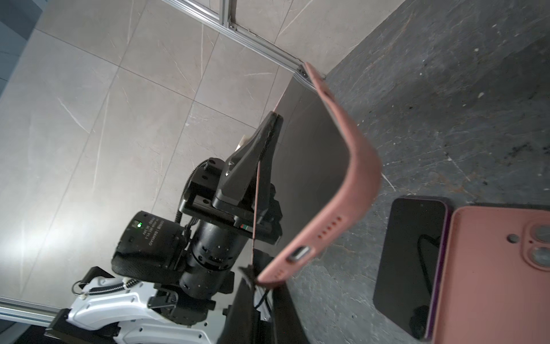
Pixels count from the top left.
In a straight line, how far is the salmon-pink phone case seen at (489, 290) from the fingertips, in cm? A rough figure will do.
23
